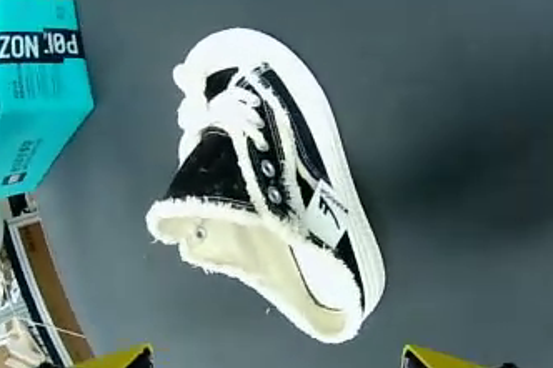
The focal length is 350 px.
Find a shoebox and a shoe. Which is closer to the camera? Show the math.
Shoebox: pixel (35, 92), depth: about 36.2 cm
Shoe: pixel (267, 184), depth: about 20.3 cm
Compare the depths: 20.3 < 36.2
Answer: shoe
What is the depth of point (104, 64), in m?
0.411
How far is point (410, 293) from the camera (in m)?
0.260
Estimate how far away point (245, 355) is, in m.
0.384
